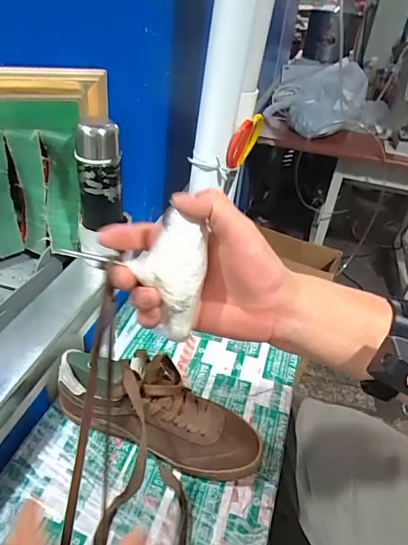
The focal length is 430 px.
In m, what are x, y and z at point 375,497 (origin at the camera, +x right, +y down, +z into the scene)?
(0.194, 0.256, 0.483)

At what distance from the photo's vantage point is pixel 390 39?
6.202 ft

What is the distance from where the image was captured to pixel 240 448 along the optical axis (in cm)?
49.9

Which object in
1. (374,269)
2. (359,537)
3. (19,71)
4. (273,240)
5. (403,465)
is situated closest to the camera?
(359,537)

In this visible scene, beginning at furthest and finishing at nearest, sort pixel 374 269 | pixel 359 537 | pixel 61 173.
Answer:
pixel 374 269 → pixel 61 173 → pixel 359 537

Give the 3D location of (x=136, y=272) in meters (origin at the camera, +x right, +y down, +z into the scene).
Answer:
(-0.054, 0.000, 0.340)

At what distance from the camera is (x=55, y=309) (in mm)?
632

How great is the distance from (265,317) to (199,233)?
0.274ft

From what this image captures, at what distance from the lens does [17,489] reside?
489 millimetres

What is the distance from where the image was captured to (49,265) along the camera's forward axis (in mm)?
722

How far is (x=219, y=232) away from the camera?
12.41 inches

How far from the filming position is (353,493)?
49.9cm

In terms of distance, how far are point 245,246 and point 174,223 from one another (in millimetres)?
57

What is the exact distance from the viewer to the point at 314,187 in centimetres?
179.7

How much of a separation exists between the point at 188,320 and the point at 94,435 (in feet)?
0.993

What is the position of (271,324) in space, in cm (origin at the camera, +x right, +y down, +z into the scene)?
(5.4, 4.1, 33.6)

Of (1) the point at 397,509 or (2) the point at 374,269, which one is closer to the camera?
(1) the point at 397,509

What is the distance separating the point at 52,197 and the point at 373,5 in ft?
6.025

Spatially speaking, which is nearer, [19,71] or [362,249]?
[19,71]

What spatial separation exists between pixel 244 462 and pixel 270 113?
1.653m

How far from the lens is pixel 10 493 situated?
0.485 m

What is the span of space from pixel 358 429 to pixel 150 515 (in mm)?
285
